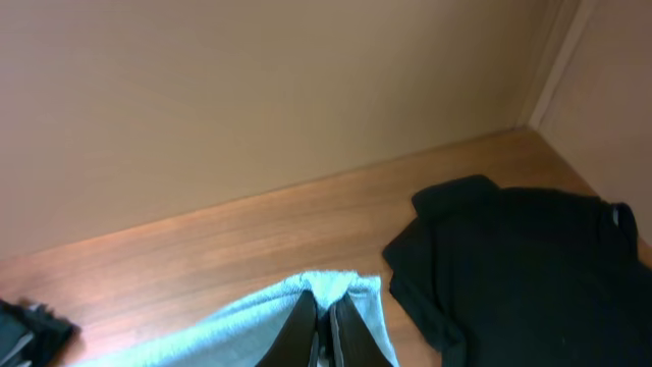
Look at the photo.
Weighing pixel 315,148 against pixel 545,273 for camera distance, the nearer is pixel 545,273.
From the lens, pixel 435,277 is about 60.9 cm away.
The distance between the lens and pixel 420,217 is 69.6 cm.
Pixel 583,243 appears at a camera distance of 59.7 cm.
Along the camera's viewing axis, pixel 651,271 is 54.5 cm out.
